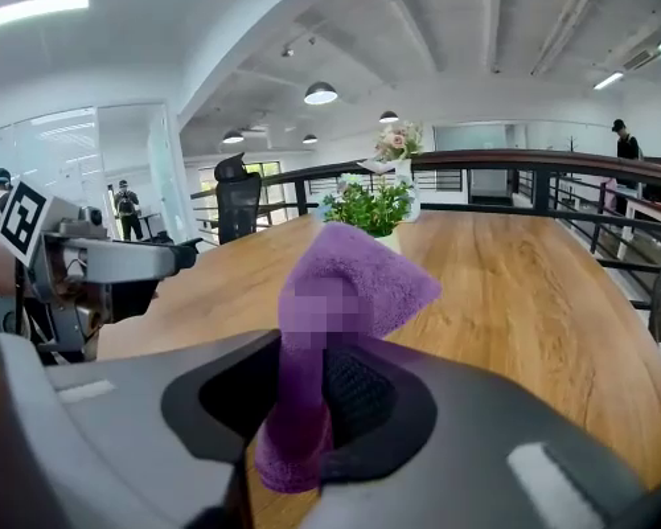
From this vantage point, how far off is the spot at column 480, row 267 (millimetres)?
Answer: The depth is 341 mm.
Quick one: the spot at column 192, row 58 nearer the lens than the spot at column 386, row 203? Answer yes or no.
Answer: No
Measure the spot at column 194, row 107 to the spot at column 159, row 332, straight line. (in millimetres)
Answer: It's about 2957 mm.
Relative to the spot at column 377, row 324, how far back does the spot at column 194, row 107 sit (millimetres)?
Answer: Roughly 1602 mm.
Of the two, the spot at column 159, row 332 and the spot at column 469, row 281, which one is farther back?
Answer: The spot at column 469, row 281 is the more distant one.
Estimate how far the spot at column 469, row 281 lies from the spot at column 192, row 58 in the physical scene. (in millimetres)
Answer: It's about 3228 mm.
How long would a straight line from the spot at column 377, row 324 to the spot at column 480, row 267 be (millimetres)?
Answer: Best guess: 346 mm.
